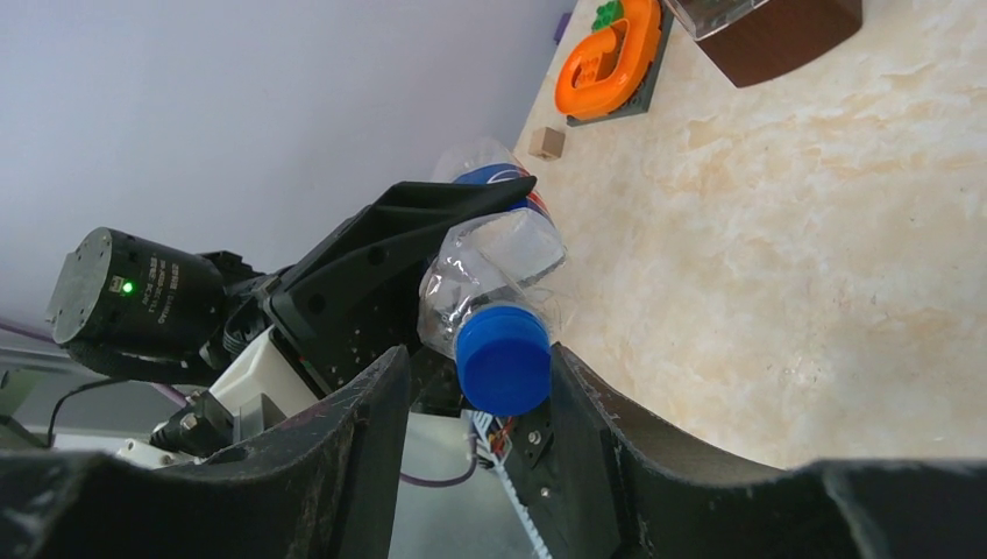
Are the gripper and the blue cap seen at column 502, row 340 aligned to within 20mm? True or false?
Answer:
true
